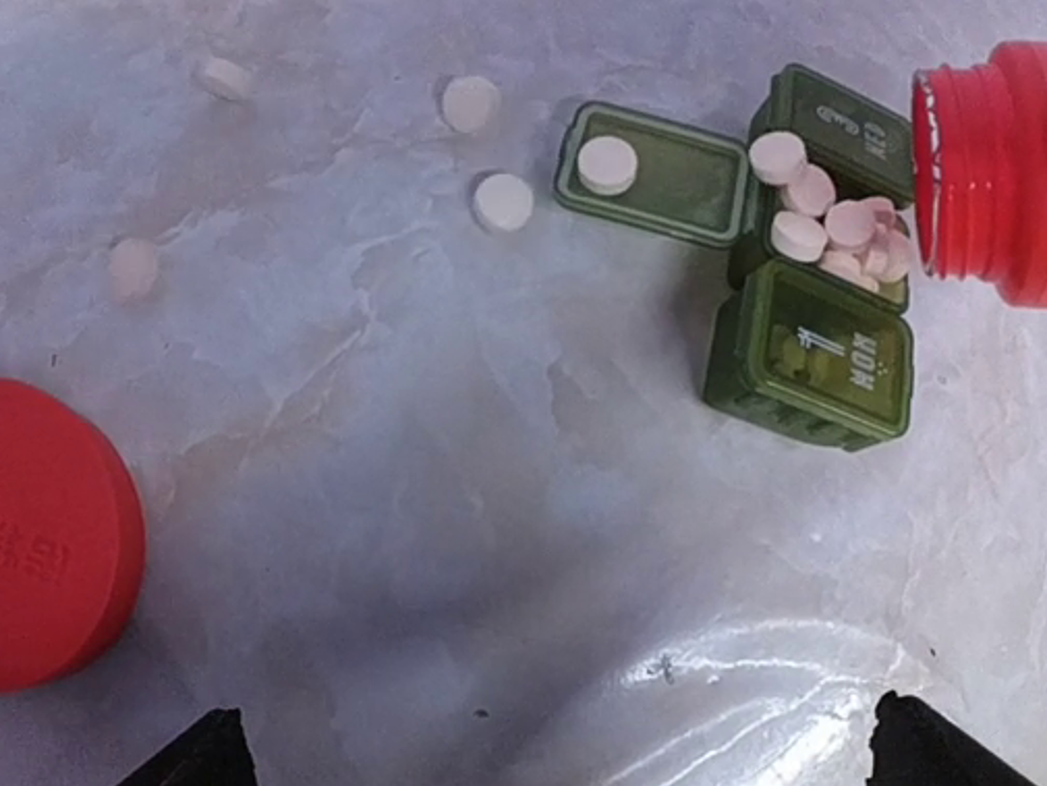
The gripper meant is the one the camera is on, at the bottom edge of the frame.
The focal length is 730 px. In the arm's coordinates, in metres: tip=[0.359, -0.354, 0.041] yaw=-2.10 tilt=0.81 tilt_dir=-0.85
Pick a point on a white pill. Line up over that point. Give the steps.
White pill: at (780, 160)
Spot straight below the gripper: (506, 722)
Gap right in the picture ≈ 0.053 m
Gap up in the picture ≈ 0.109 m
Picture right, in the arm's axes = (cos(yaw), sin(yaw)) = (cos(-2.10), sin(-2.10)) = (-0.505, -0.863)
Picture up, in the arm's axes = (-sin(yaw), cos(yaw)) = (0.863, -0.505)
Move = gap right × picture right + gap up × picture up = 0.053 × (-0.505, -0.863) + 0.109 × (0.863, -0.505) = (0.067, -0.101) m
Target = tip + move = (0.359, -0.354) + (0.067, -0.101) = (0.426, -0.455) m
Length of the move = √(0.067² + (-0.101)²) = 0.121 m
Lined up to begin with (within 0.02 m)? 0.121 ≥ 0.02, so no
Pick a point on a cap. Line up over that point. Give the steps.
Cap: at (15, 509)
Spot straight below the gripper: (506, 722)
Gap right in the picture ≈ -0.085 m
Gap up in the picture ≈ 0.032 m
Picture right, in the arm's axes = (cos(yaw), sin(yaw)) = (cos(-2.10), sin(-2.10)) = (-0.505, -0.863)
Picture up, in the arm's axes = (-sin(yaw), cos(yaw)) = (0.863, -0.505)
Move = gap right × picture right + gap up × picture up = -0.085 × (-0.505, -0.863) + 0.032 × (0.863, -0.505) = (0.071, 0.057) m
Target = tip + move = (0.359, -0.354) + (0.071, 0.057) = (0.430, -0.297) m
Length of the move = √(0.071² + 0.057²) = 0.091 m
Lined up to begin with (within 0.02 m)? 0.091 ≥ 0.02, so no
